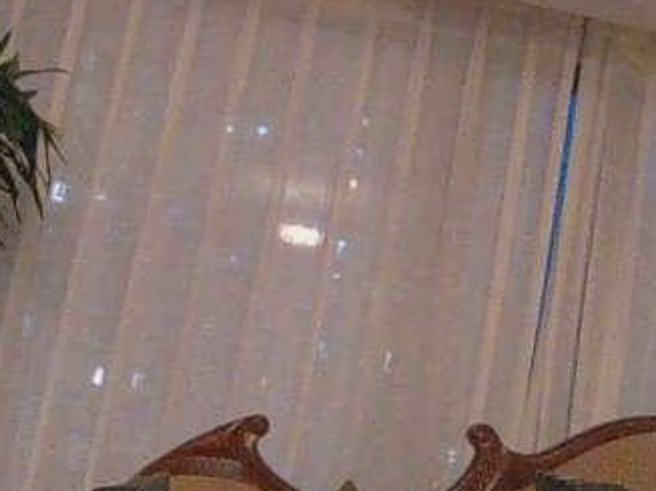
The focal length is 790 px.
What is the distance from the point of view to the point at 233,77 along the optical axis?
2.677m

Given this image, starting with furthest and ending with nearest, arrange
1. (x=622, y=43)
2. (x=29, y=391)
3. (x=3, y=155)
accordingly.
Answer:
1. (x=622, y=43)
2. (x=29, y=391)
3. (x=3, y=155)

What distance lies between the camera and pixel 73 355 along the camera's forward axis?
2.489m

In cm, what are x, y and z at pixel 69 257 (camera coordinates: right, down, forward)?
(-83.4, 4.0, 253.6)

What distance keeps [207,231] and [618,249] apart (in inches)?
55.04

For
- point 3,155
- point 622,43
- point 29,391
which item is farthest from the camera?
point 622,43

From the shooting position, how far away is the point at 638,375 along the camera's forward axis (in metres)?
2.665

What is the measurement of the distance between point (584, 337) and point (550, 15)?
1.119 m

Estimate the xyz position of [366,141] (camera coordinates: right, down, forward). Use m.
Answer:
(0.125, -0.344, 2.679)

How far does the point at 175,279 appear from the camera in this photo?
2556mm

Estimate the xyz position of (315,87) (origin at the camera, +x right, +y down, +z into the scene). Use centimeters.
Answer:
(-4.2, -52.6, 269.4)

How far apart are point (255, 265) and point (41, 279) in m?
0.688

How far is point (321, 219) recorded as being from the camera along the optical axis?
103.32 inches

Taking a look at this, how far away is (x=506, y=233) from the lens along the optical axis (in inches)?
105.35

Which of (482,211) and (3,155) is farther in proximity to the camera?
(482,211)

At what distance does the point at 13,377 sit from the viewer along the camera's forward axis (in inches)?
96.78

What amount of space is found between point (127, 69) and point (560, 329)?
5.537 feet

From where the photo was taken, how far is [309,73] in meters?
2.701

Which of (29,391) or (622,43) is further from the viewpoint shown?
(622,43)

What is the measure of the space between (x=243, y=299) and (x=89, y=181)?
63.3cm

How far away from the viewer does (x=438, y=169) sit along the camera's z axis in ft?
8.811

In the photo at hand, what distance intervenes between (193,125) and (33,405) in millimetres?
1043
